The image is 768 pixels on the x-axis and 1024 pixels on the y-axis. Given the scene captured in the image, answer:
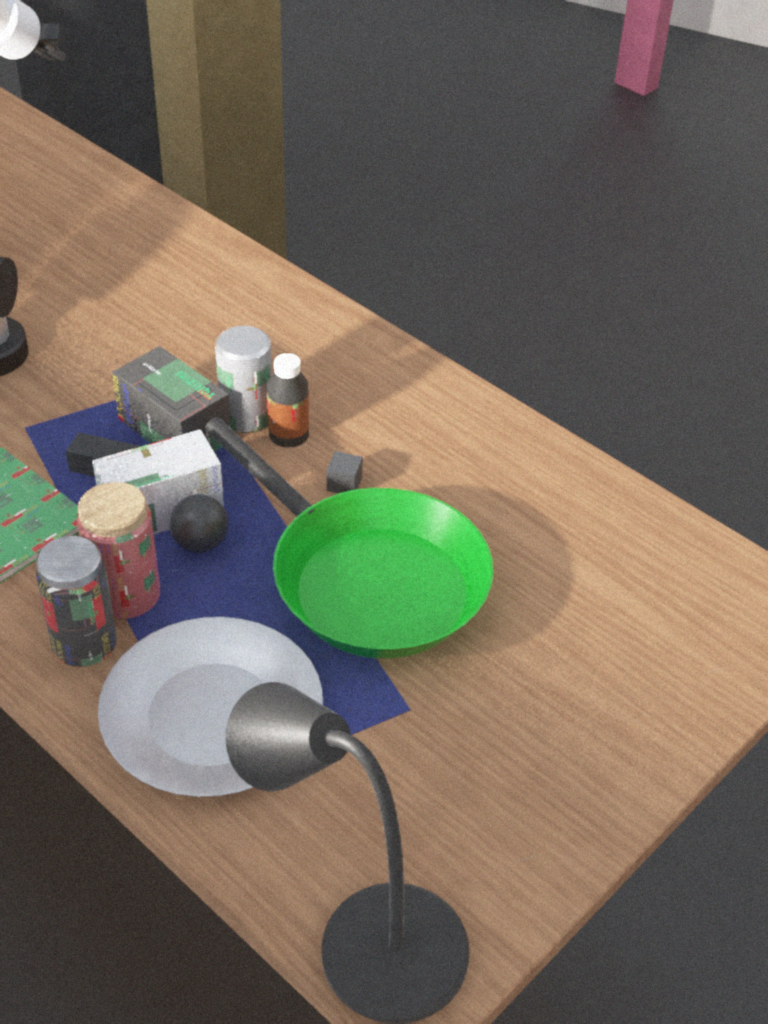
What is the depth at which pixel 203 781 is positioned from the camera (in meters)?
1.369

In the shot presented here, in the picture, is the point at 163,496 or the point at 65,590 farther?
the point at 163,496

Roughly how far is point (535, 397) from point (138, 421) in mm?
1346

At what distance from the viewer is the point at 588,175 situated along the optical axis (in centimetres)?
353.2

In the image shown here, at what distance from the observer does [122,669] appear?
1456mm

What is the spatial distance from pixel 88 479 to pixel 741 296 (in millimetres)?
1951

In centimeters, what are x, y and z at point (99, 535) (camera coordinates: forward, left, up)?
(143.8, 29.0, -2.4)

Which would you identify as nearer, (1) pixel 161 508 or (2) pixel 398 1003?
(2) pixel 398 1003

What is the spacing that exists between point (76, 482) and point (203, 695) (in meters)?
0.364

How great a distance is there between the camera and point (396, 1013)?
3.960ft

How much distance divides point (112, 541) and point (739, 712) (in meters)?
0.672

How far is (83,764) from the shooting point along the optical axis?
4.585ft

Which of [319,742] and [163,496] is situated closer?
[319,742]

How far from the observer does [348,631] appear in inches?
59.92

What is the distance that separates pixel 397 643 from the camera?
1.512 metres

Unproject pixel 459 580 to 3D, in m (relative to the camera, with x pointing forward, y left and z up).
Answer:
(1.579, -0.085, -0.077)

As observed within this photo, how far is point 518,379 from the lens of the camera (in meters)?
2.955
